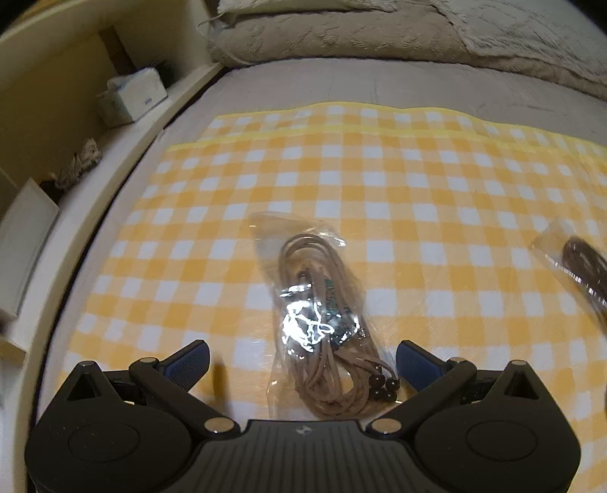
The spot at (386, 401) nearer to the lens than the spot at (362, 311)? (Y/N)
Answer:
Y.
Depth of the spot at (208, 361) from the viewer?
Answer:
13.4 cm.
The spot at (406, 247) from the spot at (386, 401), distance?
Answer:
10.8 cm.
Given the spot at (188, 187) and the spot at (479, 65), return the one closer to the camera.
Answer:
The spot at (188, 187).
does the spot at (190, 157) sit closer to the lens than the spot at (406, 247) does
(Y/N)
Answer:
N.
